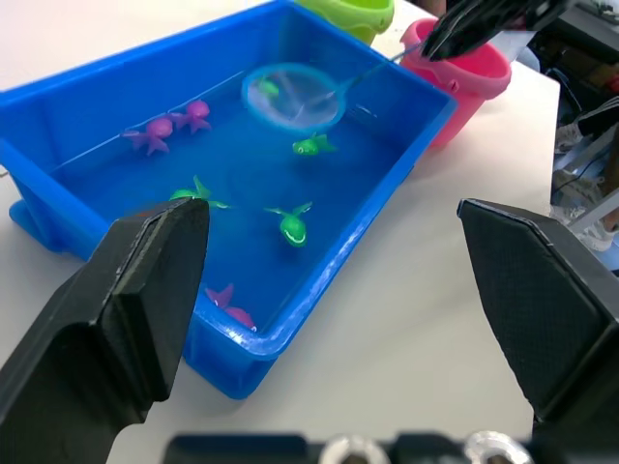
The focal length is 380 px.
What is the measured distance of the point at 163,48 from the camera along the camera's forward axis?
256mm

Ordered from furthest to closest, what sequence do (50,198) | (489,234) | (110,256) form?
(50,198) > (489,234) > (110,256)

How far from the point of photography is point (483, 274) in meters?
0.087

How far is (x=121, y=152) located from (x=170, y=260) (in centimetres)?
23.1

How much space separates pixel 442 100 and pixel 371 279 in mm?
162

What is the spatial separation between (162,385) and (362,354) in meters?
0.193

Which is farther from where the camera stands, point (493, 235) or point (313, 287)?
point (313, 287)

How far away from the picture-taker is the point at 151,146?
0.272 m

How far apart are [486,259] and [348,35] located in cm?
29.8

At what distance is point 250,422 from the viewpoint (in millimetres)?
199

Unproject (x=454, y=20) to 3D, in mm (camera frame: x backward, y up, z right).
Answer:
(-293, 165, 113)

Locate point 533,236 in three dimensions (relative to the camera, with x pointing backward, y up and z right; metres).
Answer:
(-0.069, -0.001, 0.041)

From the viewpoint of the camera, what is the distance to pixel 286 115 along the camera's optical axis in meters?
0.303

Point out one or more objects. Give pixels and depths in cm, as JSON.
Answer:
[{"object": "green fish", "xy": [314, 145], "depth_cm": 32.5}]

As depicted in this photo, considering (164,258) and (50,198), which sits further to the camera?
(50,198)

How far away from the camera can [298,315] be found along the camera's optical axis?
0.540ft

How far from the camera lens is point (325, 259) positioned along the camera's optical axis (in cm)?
19.1

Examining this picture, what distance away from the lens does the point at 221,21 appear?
29.2cm
